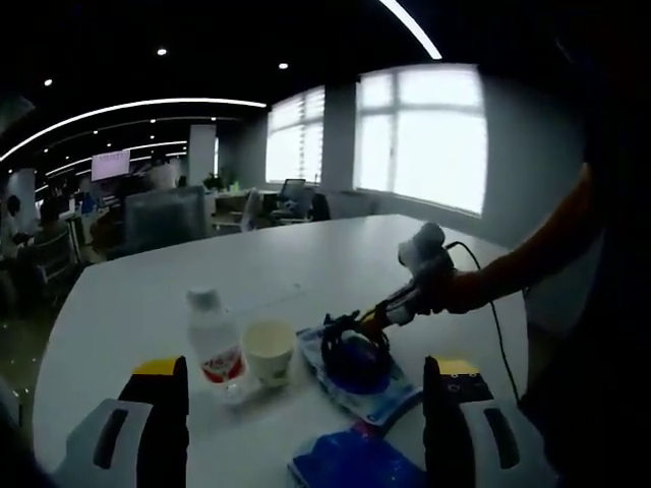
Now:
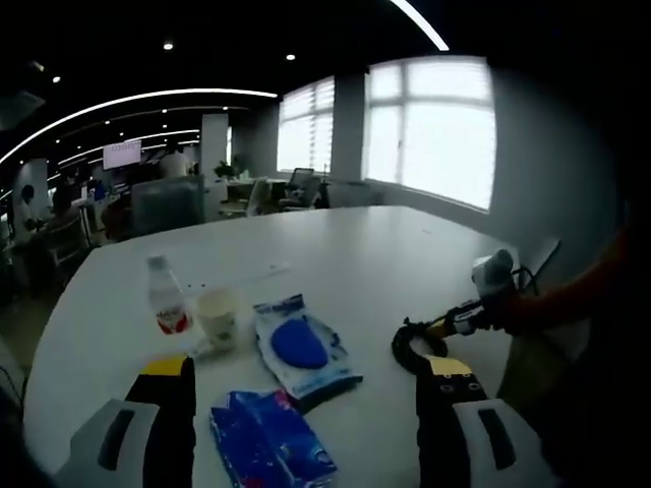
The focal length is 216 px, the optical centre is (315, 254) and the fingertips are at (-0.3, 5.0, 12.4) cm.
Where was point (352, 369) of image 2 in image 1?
[414, 385]
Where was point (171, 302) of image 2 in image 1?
[223, 345]
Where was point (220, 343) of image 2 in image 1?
[273, 381]
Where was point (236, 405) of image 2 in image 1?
[326, 449]
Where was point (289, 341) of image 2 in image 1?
[347, 368]
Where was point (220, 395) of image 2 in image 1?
[302, 443]
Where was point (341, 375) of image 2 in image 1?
[408, 393]
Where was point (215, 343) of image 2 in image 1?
[266, 381]
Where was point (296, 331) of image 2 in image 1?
[351, 357]
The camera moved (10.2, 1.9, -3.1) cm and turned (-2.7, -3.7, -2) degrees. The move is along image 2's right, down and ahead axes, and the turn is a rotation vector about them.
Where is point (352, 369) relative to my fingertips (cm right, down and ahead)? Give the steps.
Match in image 1: (414, 385)
Lens distortion: too large to triangulate
Estimated depth ≈ 28.3 cm
Right of the camera ≈ 5.5 cm
Down from the camera ≈ 17.1 cm
From the fingertips = (right, down, depth) - fingertips = (5.5, 17.1, 28.3) - (-0.3, 5.0, 12.4) = (5.8, 12.1, 15.9) cm
Between the fingers? no
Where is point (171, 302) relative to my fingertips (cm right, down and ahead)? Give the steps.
Match in image 1: (223, 345)
Lens distortion: too large to triangulate
Estimated depth ≈ 23.3 cm
Right of the camera ≈ -19.0 cm
Down from the camera ≈ 6.3 cm
From the fingertips = (right, down, depth) - fingertips = (-19.0, 6.3, 23.3) - (-0.3, 5.0, 12.4) = (-18.7, 1.3, 10.9) cm
Between the fingers? no
